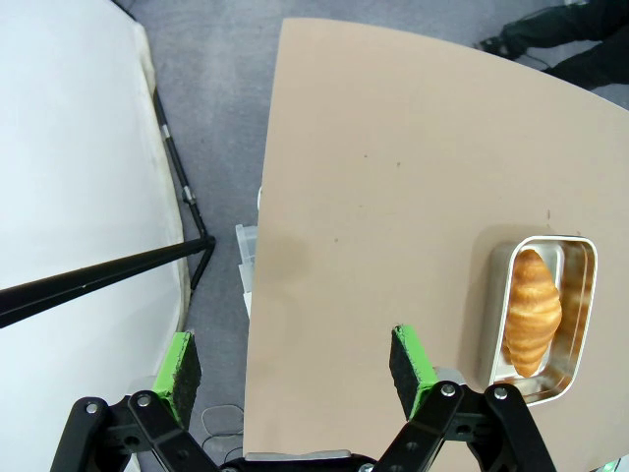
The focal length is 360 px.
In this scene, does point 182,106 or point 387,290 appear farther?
point 182,106

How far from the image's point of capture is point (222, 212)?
118.1cm

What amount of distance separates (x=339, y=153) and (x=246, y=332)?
1.018 meters

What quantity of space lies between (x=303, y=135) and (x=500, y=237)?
23.0cm

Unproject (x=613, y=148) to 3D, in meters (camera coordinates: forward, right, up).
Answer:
(0.340, 0.395, 0.122)

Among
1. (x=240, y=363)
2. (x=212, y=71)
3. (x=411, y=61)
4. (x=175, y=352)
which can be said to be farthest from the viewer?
(x=240, y=363)

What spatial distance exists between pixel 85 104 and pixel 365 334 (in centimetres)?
88.3

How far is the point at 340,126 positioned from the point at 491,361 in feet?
0.912

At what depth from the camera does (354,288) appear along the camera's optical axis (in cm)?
34.2

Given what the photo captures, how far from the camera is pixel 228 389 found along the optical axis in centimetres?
124.6

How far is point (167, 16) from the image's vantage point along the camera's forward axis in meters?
1.097

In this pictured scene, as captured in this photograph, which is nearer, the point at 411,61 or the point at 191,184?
the point at 411,61

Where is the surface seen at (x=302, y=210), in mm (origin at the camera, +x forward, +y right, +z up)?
(333, -12, 28)

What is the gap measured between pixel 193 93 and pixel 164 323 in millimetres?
780

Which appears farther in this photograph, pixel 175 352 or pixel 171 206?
pixel 171 206

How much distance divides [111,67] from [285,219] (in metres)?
0.970

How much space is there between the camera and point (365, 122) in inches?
12.90

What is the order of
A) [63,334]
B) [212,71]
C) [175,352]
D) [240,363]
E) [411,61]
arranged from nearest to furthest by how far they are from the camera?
1. [175,352]
2. [411,61]
3. [63,334]
4. [212,71]
5. [240,363]

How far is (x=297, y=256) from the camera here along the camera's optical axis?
13.27 inches

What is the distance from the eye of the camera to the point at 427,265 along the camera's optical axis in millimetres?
343

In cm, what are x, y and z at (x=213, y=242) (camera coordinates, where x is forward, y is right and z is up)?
(109.8, -31.9, -0.4)

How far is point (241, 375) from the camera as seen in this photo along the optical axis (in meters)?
1.240

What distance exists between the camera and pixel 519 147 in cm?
33.5
